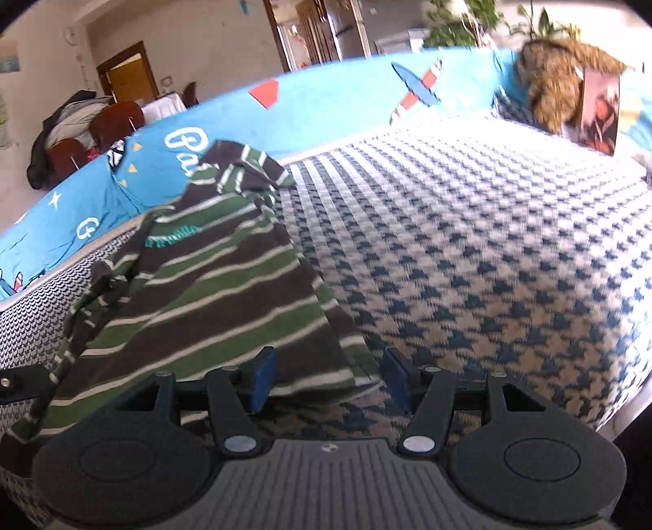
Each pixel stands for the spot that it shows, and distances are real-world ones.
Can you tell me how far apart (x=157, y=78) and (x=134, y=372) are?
4591mm

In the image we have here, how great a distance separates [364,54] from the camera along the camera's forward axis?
6.051ft

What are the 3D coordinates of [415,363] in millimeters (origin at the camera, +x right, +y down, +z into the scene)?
(52, 48, 173)

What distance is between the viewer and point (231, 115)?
50.1cm

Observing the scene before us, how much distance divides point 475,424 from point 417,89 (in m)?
0.637

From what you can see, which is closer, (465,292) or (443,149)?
(465,292)

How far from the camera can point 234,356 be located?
0.202 meters

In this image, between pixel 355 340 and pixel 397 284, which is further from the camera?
pixel 397 284

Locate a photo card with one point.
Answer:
[599,110]

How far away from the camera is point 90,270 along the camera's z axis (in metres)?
0.427

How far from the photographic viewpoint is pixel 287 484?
0.046m

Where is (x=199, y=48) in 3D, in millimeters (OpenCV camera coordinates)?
(-1742, -3176, 2915)

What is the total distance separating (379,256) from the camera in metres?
0.261

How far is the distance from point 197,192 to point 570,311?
42.3cm

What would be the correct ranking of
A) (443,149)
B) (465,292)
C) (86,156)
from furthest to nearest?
(86,156), (443,149), (465,292)

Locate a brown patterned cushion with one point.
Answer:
[558,82]

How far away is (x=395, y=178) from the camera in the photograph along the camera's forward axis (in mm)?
370

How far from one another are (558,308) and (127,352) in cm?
35.1

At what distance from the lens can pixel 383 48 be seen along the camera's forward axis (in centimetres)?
168.4
